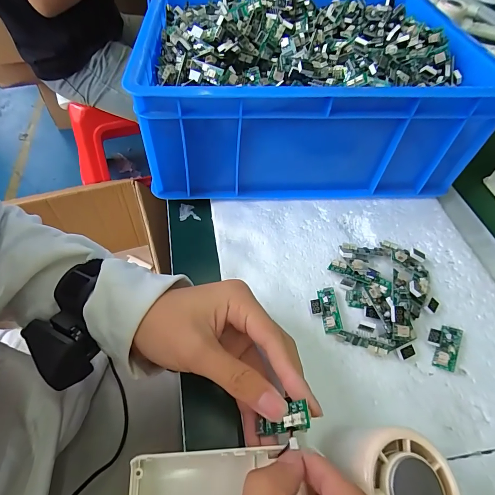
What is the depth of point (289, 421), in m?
0.186
